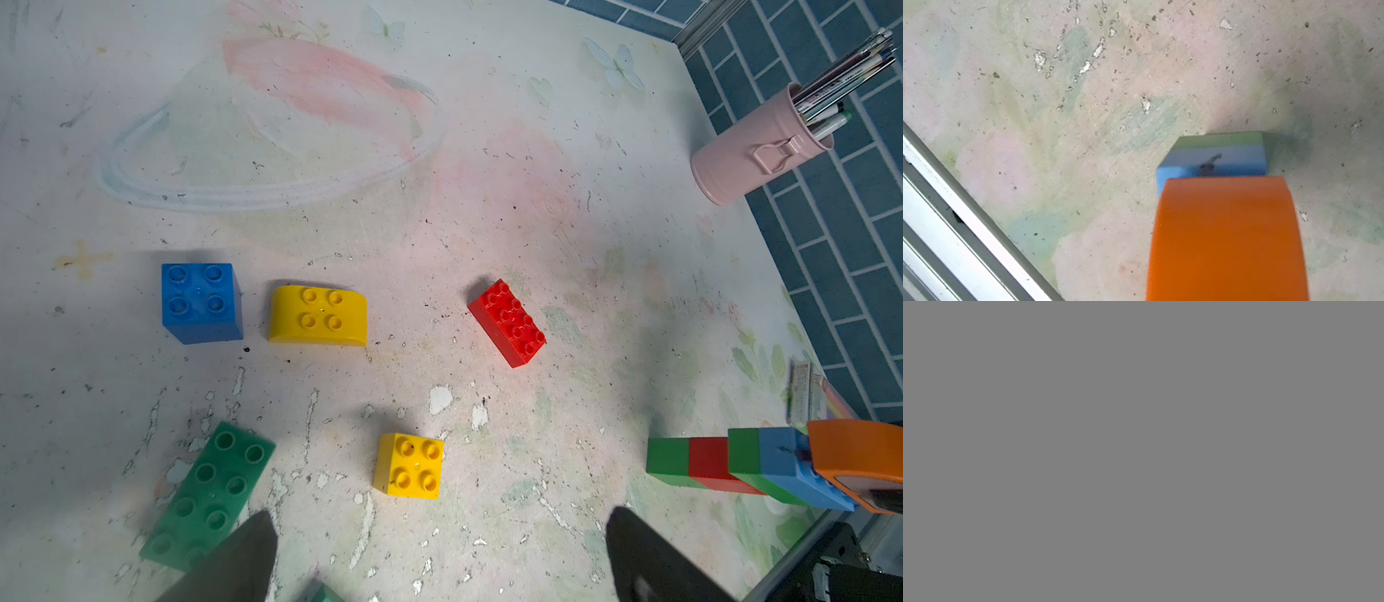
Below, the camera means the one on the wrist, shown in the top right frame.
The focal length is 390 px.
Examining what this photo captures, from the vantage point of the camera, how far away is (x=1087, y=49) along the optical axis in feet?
0.755

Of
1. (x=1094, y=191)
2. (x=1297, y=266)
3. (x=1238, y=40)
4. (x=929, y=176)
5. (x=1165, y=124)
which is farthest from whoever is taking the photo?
(x=929, y=176)

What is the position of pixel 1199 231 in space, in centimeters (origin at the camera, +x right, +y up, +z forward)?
(1.3, -1.6, 8.4)

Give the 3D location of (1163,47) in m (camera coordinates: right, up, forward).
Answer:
(0.013, 0.055, 0.219)

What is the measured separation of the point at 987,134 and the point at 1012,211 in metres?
0.046

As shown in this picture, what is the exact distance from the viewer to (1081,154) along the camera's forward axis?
0.246 metres

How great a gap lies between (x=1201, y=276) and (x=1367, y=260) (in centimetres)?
18.9

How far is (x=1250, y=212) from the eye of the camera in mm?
86

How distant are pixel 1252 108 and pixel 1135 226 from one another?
98 millimetres

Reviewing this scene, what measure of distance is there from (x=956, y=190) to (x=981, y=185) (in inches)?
0.64

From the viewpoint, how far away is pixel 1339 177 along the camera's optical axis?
0.211m

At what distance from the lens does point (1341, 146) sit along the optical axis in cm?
20.7

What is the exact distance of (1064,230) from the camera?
0.261 meters

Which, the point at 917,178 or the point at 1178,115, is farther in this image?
the point at 917,178

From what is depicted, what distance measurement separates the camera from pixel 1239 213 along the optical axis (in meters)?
0.086

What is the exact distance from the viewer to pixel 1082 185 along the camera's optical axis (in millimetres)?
251

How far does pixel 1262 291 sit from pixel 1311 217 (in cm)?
16.5

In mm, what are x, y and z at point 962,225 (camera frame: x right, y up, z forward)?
(-110, -42, 280)

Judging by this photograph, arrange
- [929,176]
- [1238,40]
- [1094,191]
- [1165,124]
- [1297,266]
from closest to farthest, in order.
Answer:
1. [1297,266]
2. [1238,40]
3. [1165,124]
4. [1094,191]
5. [929,176]

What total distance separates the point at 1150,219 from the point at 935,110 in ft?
0.473

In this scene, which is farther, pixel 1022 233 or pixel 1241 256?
pixel 1022 233

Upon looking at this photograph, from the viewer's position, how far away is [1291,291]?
7.5 centimetres

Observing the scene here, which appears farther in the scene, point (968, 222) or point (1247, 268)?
point (968, 222)
